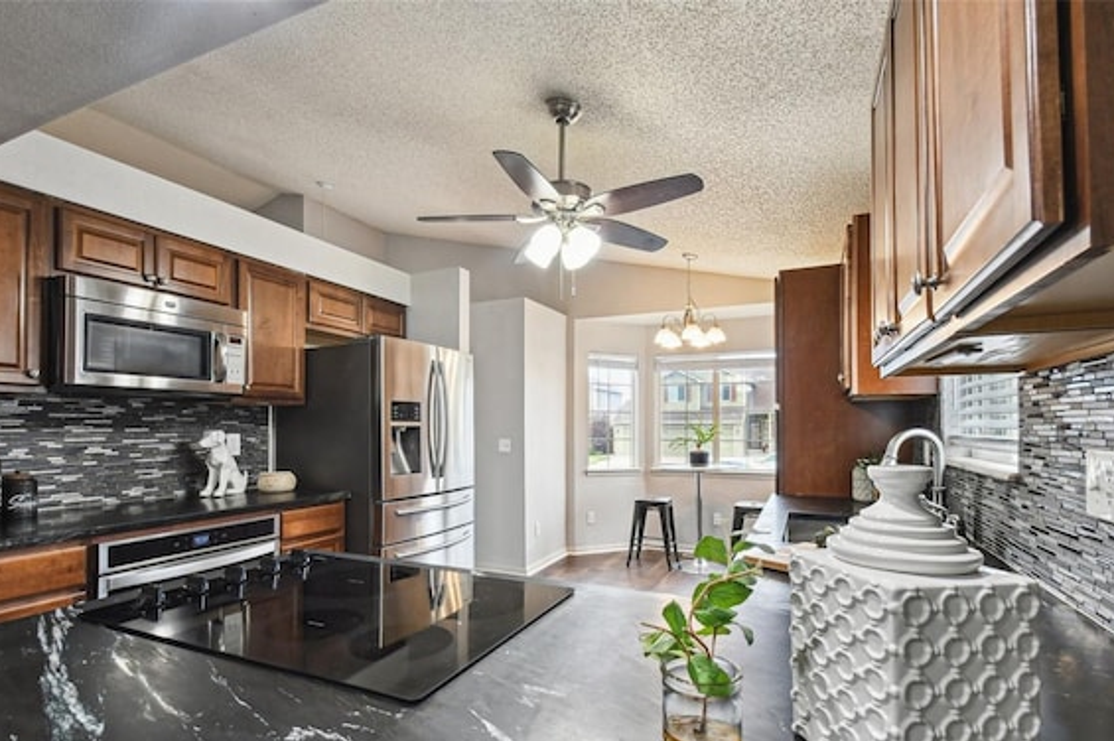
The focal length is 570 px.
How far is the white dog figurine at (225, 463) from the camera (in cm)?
303.7
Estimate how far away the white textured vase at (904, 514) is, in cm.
58.3
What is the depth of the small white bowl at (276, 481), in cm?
323.9
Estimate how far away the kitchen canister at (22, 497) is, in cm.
227.3
